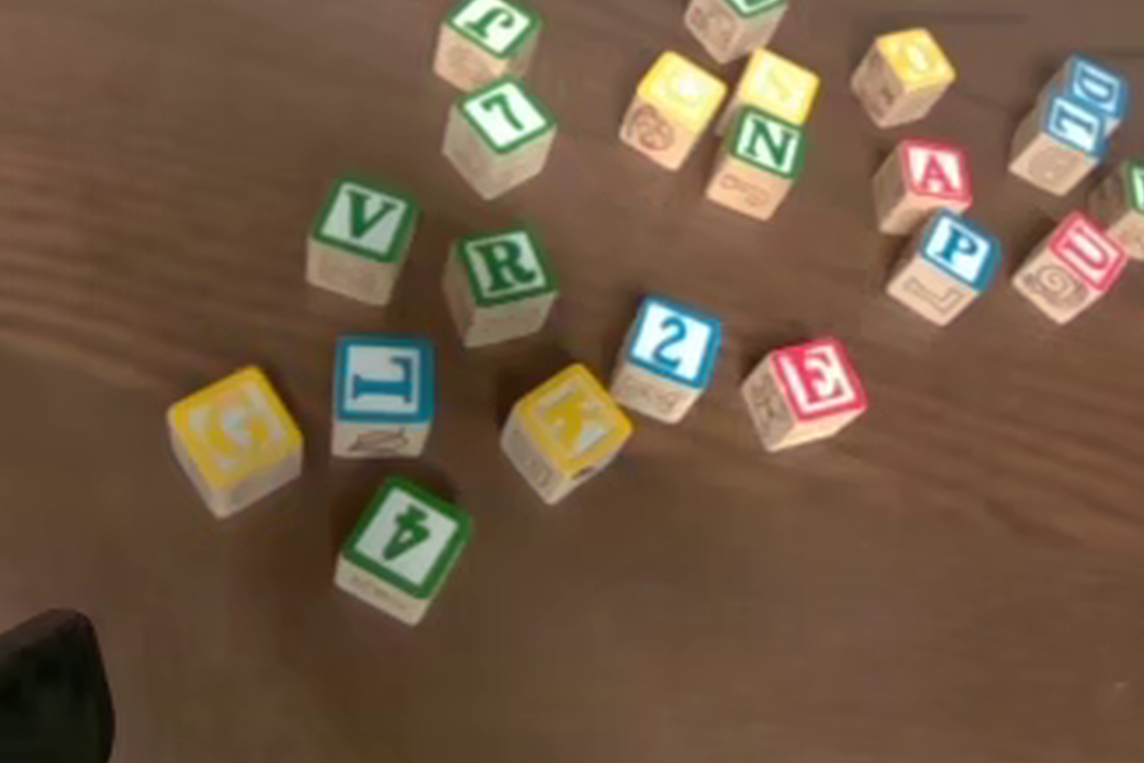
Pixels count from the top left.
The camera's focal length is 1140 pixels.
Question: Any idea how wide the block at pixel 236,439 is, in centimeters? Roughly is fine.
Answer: 3 cm

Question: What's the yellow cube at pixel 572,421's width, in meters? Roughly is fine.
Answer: 0.04 m

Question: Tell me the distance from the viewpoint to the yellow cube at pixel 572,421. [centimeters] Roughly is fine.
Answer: 37 cm

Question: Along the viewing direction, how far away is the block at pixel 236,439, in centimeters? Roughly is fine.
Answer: 34 cm

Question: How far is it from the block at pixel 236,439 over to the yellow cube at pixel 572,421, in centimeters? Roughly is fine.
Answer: 10 cm

